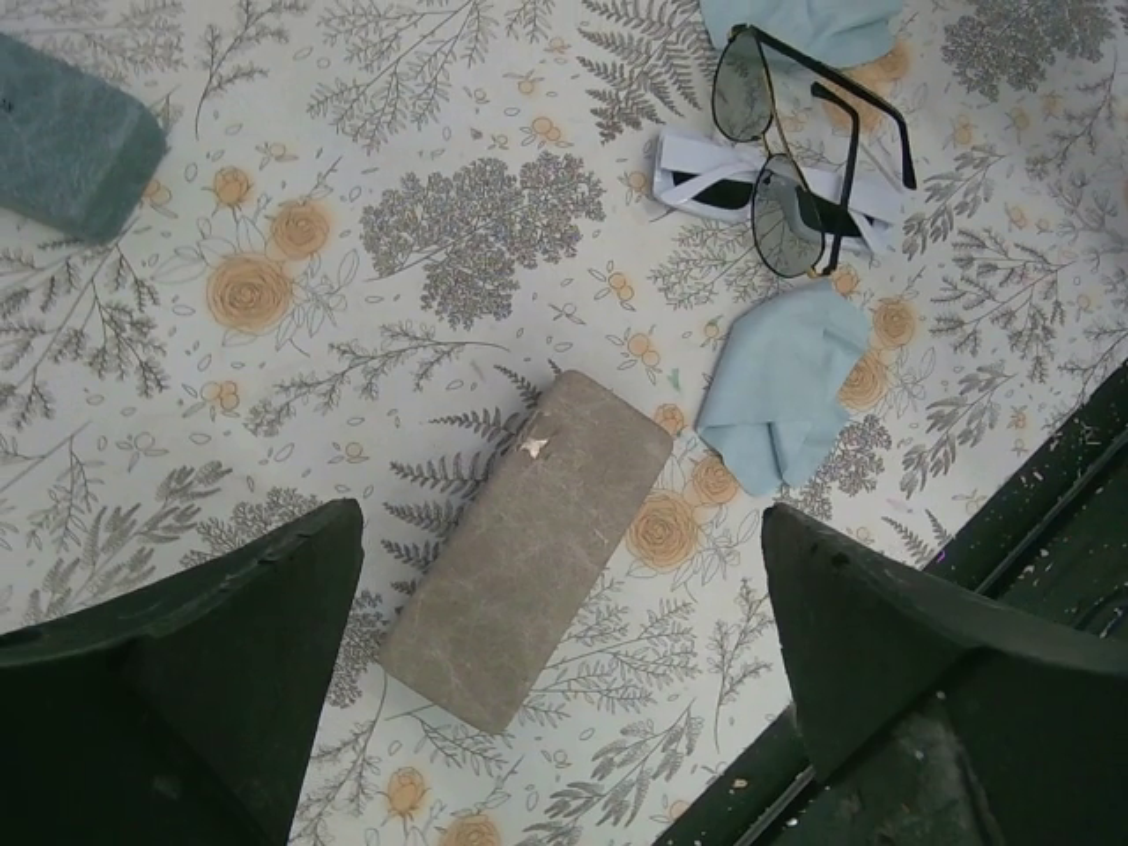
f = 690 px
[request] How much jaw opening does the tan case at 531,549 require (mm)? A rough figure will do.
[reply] 66
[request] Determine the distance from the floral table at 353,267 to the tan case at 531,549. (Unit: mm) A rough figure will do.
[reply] 168
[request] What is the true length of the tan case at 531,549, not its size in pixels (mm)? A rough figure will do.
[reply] 158
